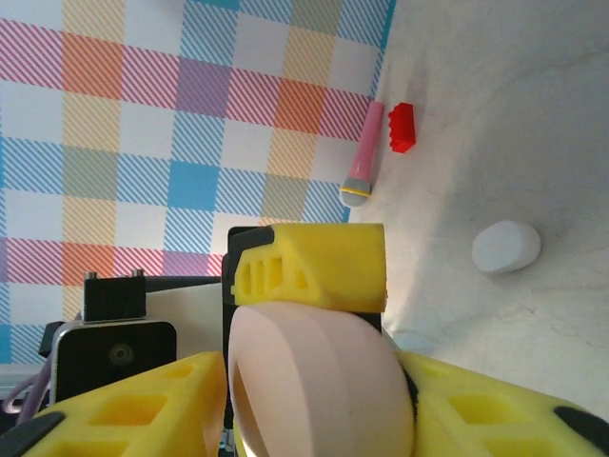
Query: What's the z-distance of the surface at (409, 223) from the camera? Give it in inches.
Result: roughly 20.2 inches
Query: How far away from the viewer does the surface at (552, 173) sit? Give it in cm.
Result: roughly 31.1 centimetres
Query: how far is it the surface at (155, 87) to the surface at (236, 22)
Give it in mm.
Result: roughly 175 millimetres
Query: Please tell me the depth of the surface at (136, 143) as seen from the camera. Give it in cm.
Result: roughly 65.0 centimetres
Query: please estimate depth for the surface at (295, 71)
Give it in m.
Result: roughly 0.670 metres
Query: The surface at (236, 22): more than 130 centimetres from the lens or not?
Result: no
